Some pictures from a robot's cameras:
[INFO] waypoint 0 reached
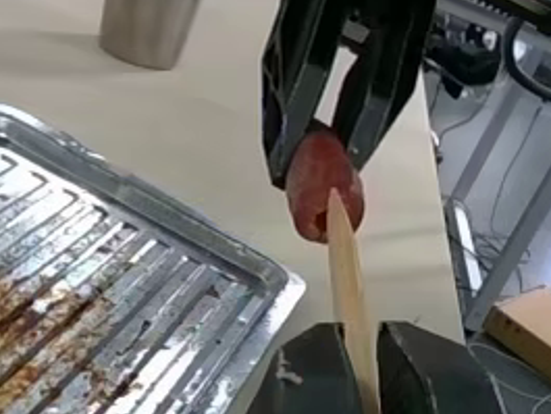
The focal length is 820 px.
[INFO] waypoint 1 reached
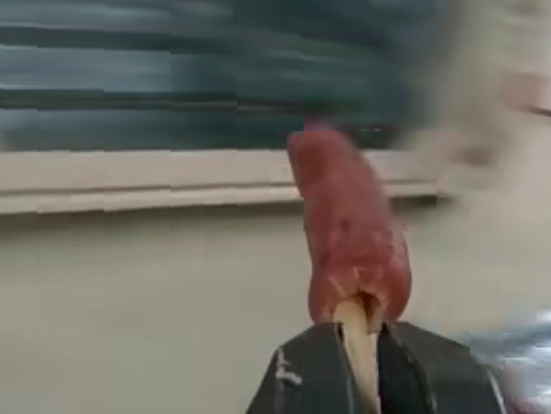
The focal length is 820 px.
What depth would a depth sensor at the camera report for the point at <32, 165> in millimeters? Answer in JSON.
{"answer_mm": 365}
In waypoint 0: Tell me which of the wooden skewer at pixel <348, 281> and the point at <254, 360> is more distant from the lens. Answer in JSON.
{"answer": "point at <254, 360>"}
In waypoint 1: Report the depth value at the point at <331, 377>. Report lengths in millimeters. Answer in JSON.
{"answer_mm": 76}
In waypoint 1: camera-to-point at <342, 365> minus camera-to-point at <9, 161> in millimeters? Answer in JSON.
{"answer_mm": -282}
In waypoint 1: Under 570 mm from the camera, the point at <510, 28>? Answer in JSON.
{"answer": true}
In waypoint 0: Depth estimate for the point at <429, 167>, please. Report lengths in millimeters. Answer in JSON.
{"answer_mm": 491}
